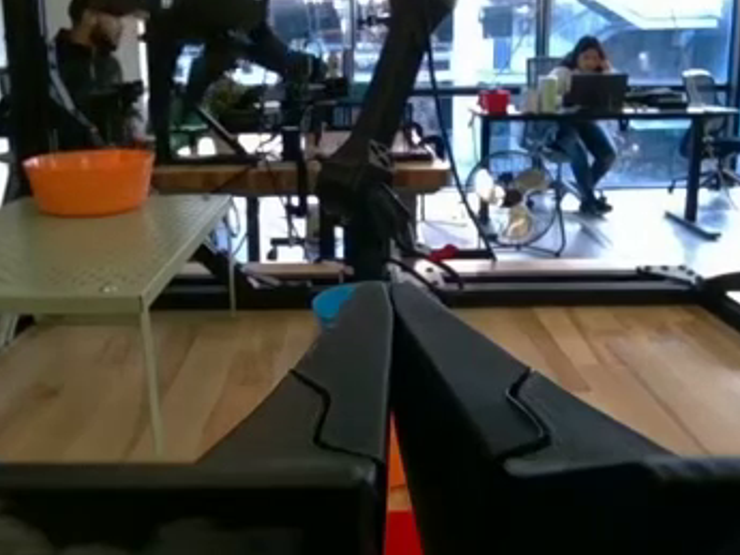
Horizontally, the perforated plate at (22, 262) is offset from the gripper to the left.
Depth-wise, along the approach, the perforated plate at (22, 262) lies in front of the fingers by 0.337 meters.
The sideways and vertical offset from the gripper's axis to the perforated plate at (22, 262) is 0.226 meters to the left and 0.150 meters down.
